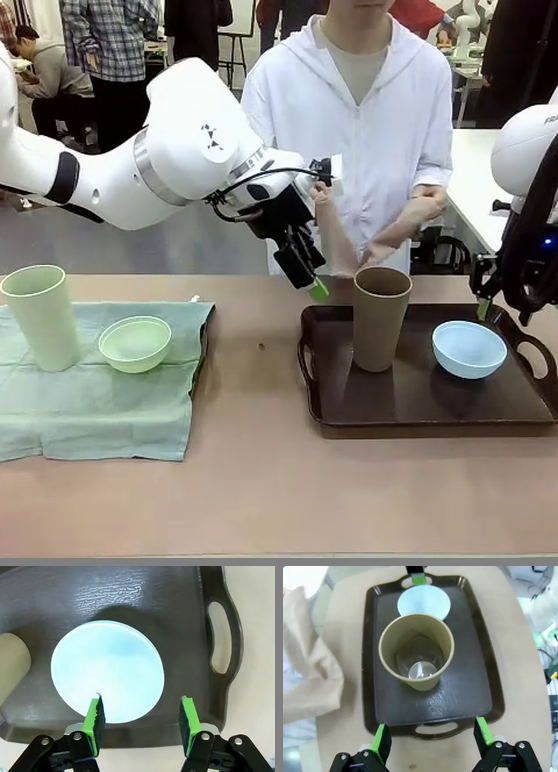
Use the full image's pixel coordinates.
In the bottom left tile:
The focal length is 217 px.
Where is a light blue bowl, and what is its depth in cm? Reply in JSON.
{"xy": [107, 671], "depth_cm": 20.8}
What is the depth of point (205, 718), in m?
0.286
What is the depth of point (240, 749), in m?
0.091
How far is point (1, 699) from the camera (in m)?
0.201
